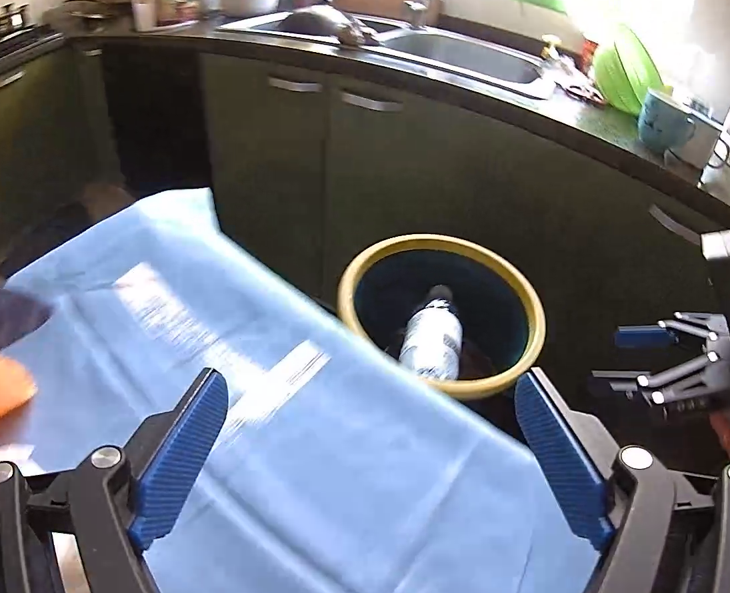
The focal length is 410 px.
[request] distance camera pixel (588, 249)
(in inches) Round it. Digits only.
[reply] 26
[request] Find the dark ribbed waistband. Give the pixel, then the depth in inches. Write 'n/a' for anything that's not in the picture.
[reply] n/a
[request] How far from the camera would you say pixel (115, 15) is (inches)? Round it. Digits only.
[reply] 49
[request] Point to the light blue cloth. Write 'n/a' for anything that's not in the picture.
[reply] (255, 417)
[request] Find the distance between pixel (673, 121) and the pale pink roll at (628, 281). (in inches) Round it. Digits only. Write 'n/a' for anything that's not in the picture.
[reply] n/a
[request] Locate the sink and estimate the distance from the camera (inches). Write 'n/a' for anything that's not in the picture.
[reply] (461, 51), 36 inches
